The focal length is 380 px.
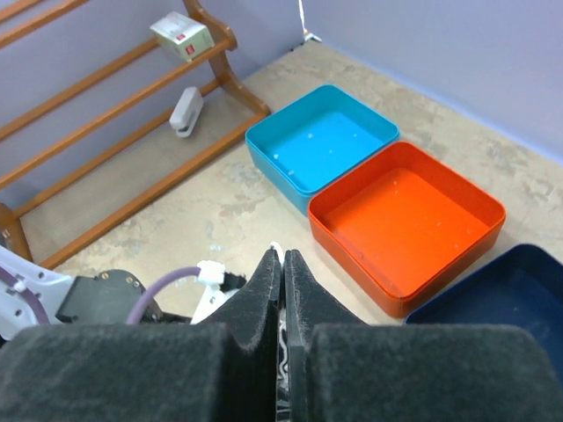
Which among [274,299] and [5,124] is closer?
[274,299]

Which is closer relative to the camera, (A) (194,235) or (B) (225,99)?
(A) (194,235)

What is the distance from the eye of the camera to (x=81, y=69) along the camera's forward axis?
0.65 metres

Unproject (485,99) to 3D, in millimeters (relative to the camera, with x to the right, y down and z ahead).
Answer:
(318, -174, 590)

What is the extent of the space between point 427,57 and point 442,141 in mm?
152

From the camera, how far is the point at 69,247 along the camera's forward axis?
2.027ft

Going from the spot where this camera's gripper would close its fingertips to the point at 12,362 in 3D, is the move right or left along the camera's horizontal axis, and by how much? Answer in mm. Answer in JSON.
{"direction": "left", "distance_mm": 23}

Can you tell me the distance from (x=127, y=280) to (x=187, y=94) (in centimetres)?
51.0

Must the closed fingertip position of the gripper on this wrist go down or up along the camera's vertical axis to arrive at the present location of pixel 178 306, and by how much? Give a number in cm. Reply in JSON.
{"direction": "down", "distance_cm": 11.3}

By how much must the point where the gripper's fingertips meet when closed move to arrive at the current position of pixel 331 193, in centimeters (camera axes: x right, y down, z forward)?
(6.9, -4.1, 38.3)

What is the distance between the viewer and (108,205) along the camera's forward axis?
66.8 cm

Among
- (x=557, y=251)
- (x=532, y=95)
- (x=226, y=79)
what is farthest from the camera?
(x=226, y=79)

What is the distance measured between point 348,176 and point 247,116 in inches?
11.52

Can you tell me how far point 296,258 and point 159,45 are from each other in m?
0.66

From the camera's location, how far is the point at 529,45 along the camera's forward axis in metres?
0.49

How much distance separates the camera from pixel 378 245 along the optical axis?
515mm

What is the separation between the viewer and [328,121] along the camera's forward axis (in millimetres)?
682

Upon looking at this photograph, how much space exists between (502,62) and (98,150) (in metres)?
0.71

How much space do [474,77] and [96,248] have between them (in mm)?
655

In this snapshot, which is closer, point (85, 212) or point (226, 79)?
point (85, 212)

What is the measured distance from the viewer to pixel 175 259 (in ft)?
1.88

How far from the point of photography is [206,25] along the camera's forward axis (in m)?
0.64

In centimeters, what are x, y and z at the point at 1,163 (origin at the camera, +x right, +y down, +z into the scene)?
(-47.2, -8.1, 64.5)

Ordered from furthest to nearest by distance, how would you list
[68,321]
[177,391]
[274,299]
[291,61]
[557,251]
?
[291,61]
[557,251]
[68,321]
[274,299]
[177,391]

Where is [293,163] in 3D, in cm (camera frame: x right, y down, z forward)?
(2.0, -8.0, 64.0)

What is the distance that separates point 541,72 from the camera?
494 mm

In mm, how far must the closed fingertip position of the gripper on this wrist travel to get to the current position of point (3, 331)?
294
